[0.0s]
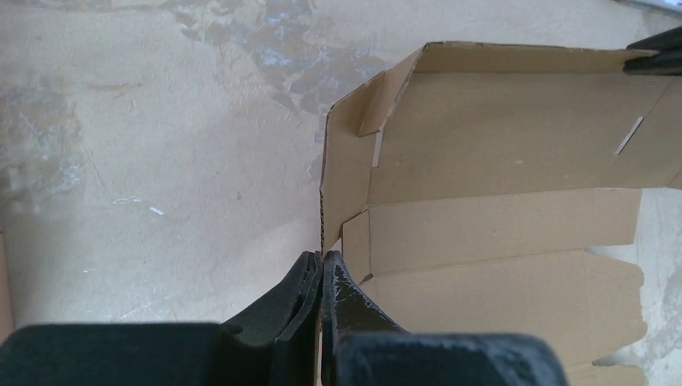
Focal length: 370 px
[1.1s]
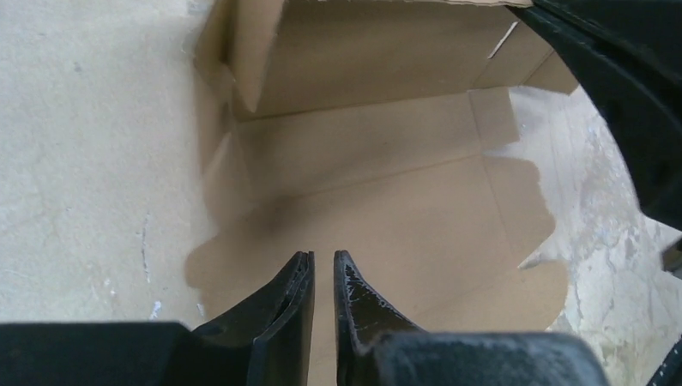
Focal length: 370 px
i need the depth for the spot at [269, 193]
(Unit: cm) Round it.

21

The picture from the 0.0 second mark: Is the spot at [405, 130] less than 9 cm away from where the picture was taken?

no

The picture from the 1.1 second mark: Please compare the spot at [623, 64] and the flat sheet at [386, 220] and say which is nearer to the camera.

spot at [623, 64]

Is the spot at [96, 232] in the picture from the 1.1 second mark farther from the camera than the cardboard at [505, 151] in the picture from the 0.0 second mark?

no

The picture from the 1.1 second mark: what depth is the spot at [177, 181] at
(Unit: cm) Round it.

19

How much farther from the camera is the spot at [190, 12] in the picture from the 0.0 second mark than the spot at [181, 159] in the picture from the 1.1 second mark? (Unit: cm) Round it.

7

